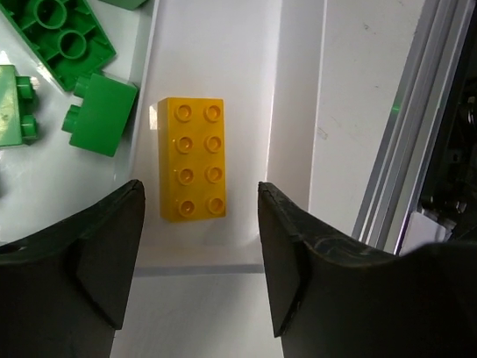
**Question:** Reading the image from its left edge, does the yellow brick seen at (189, 121) come later than the green brick seen at (96, 123)? Answer in JSON.
**Answer:** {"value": "yes"}

**Question:** Making a two-panel strip of the yellow brick seen at (189, 121) and the green brick seen at (96, 123) arranged as they are in the photo, which panel goes on the left, the yellow brick seen at (189, 121) or the green brick seen at (96, 123)? Answer in JSON.
**Answer:** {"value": "the green brick"}

